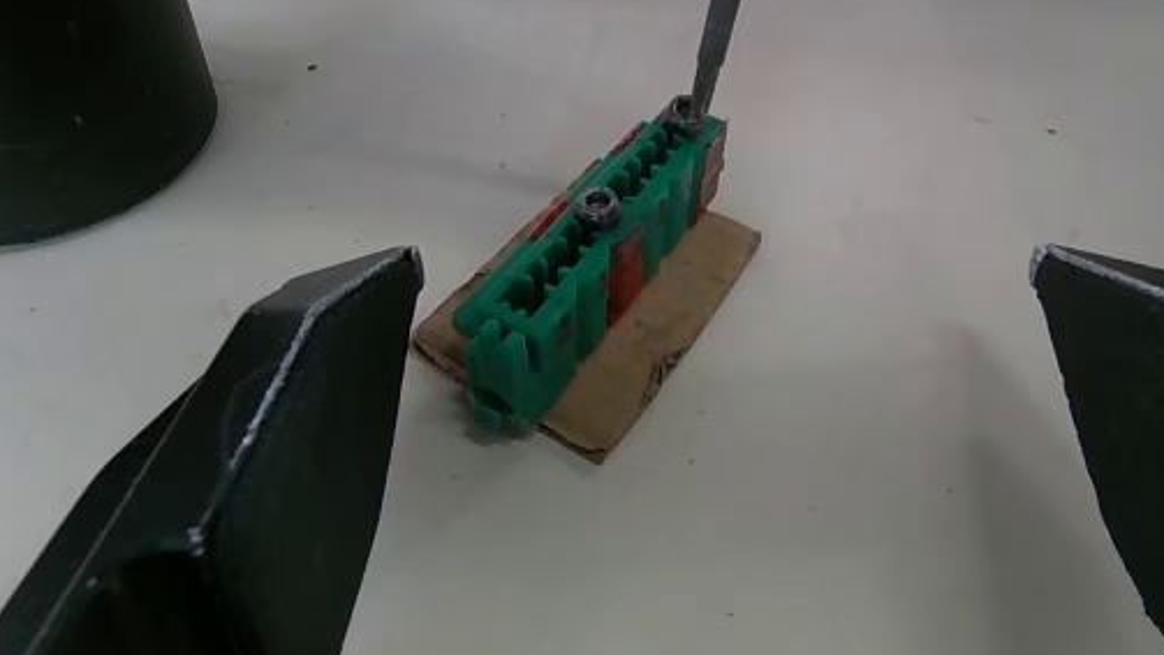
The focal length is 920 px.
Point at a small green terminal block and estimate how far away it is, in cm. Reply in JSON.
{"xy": [549, 304], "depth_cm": 9.9}
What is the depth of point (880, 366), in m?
0.112
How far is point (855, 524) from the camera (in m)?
0.097
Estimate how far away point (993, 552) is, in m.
0.095
